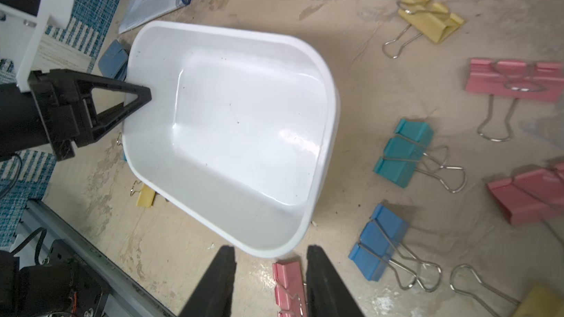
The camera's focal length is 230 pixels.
(1) What's the left-right and up-down distance between where the gripper is pointing and the pink binder clip at (537,81)? Give it in centimeters.
Solution: right: 18.2 and up: 4.4
(2) What forward advance puts the fingertips level with the yellow binder clip at (429,16)? Give it in centimeters. Leave out the unit.
Solution: 16.8
(3) What move in the plane at right angles to the fingers makes the tool tip face the yellow binder clip at (429,16) head-on? Give it in centimeters.
Solution: right: 14.2 and up: 7.9
(4) What's the distance between the gripper's fingertips and the blue clip at (374,250)? Give it in centimeters. Leave out the unit.
Solution: 13.1
